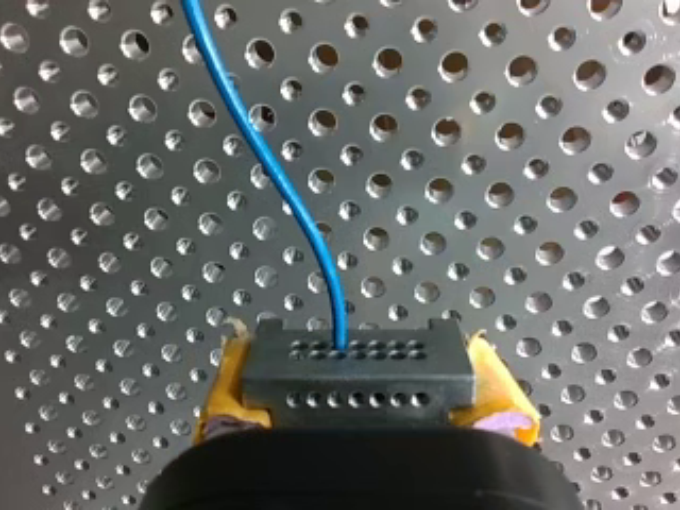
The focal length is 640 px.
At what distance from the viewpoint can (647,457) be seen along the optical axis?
0.852 ft

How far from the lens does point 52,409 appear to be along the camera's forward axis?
29.1 centimetres

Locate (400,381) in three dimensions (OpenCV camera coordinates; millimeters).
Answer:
(11, 24, 119)

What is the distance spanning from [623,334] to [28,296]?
0.763ft

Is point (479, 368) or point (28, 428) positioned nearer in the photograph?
point (479, 368)

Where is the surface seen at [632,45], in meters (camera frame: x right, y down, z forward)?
(0.086, -0.062, 0.191)

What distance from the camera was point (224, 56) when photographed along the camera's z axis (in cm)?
20.4

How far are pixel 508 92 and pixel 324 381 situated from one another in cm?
12.2

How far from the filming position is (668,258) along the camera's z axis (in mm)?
220

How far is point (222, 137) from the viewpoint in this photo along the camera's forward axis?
0.712 feet

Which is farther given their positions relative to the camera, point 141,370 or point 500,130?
point 141,370

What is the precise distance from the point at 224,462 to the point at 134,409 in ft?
0.698

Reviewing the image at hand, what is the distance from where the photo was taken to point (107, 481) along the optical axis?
1.011 ft

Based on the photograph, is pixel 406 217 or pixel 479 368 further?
pixel 406 217

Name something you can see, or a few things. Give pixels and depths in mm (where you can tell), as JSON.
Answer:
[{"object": "blue cable", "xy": [260, 149]}, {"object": "black connector", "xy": [358, 372], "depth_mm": 120}]

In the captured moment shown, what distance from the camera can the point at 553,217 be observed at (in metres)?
0.216

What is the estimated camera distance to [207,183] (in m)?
0.226

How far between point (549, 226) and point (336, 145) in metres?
0.077
